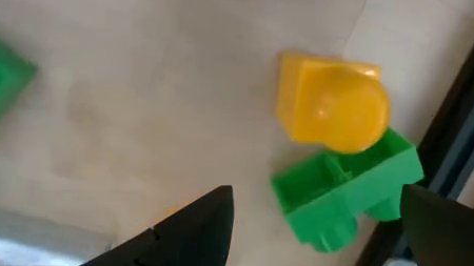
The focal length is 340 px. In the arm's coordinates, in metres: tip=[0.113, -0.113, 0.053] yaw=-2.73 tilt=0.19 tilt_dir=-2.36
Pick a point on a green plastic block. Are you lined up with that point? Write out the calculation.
Green plastic block: pixel (346, 192)
Where the gripper would land: (283, 143)
Offset right in the image ≈ 0.022 m
Offset up in the image ≈ -0.014 m
Image right, in the arm's axes = (cos(yaw), sin(yaw)) = (cos(-2.73), sin(-2.73)) = (-0.916, -0.400)
Image up, in the arm's axes = (-sin(yaw), cos(yaw)) = (0.400, -0.916)
Move = offset right × image right + offset up × image up = 0.022 × (-0.916, -0.400) + (-0.014) × (0.400, -0.916) = (-0.026, 0.004) m
New position = tip + move = (0.113, -0.113) + (-0.026, 0.004) = (0.087, -0.109) m
Distance to move = √((-0.026)² + 0.004²) = 0.026 m
Lined up (within 0.02 m)? 0.026 ≥ 0.02, so no
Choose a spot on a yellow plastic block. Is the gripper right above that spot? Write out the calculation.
Yellow plastic block: pixel (331, 104)
Where the gripper would land: (283, 143)
Offset right in the image ≈ 0.009 m
Offset up in the image ≈ 0.028 m
Image right, in the arm's axes = (cos(yaw), sin(yaw)) = (cos(-2.73), sin(-2.73)) = (-0.916, -0.400)
Image up, in the arm's axes = (-sin(yaw), cos(yaw)) = (0.400, -0.916)
Move = offset right × image right + offset up × image up = 0.009 × (-0.916, -0.400) + 0.028 × (0.400, -0.916) = (0.003, -0.029) m
New position = tip + move = (0.113, -0.113) + (0.003, -0.029) = (0.116, -0.142) m
Distance to move = √(0.003² + (-0.029)²) = 0.029 m
Lined up (within 0.02 m)? 0.029 ≥ 0.02, so no
